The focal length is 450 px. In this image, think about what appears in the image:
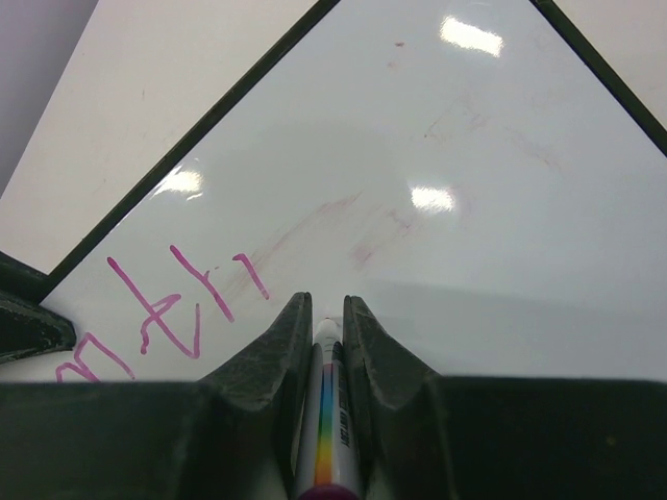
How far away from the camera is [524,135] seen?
0.169m

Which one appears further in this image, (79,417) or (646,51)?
(646,51)

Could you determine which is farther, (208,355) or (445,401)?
(208,355)

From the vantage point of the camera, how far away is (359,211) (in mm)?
179

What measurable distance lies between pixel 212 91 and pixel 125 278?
0.348 m

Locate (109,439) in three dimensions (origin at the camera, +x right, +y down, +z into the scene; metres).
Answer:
(-0.015, 0.013, 0.030)

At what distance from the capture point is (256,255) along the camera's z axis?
0.185 meters

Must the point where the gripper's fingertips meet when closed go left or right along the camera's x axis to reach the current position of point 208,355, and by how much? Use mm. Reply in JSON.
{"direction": "left", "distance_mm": 51}

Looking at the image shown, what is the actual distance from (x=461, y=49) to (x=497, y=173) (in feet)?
0.159

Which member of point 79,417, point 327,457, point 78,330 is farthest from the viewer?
point 78,330

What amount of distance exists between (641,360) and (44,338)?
243mm

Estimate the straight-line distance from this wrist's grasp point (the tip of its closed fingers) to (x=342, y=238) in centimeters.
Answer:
3.9

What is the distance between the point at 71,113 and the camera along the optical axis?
59.3 centimetres

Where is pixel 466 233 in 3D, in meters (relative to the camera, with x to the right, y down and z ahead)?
(0.052, -0.006, 0.175)

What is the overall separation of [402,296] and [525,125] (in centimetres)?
8.0

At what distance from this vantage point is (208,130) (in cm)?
18.2

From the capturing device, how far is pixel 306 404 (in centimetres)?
9.2

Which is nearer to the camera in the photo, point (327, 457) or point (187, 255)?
point (327, 457)

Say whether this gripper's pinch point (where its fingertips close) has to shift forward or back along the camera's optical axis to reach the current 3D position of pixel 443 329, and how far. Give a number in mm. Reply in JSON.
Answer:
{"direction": "forward", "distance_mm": 31}

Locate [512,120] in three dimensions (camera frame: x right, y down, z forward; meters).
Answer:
(0.067, -0.049, 0.169)

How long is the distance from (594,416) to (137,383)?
0.033 meters

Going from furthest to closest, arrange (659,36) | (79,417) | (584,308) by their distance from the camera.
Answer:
(659,36) > (584,308) > (79,417)

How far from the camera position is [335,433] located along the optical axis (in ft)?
0.257

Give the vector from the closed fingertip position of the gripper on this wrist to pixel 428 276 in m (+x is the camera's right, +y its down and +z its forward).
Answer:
(0.040, -0.008, 0.029)

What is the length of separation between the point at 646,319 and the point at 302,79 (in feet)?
0.531

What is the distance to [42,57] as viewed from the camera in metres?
0.655

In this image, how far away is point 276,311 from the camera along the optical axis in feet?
0.614
